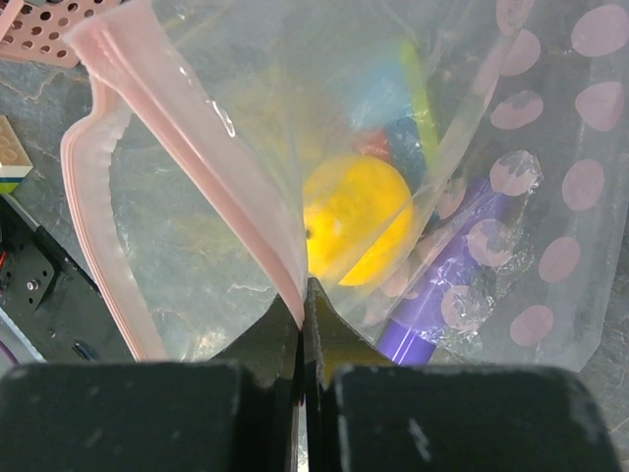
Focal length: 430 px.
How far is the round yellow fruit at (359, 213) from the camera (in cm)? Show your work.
True size ~ 8.4 cm
Opposite edges: (359, 155), (359, 285)
Size in the image = 285 - 155 = 130 px
Distance = focal length * true size / size in the image = 430 * 8.4 / 130 = 27.8 cm
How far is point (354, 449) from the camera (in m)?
0.03
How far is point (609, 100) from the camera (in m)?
0.24
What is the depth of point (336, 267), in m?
0.26
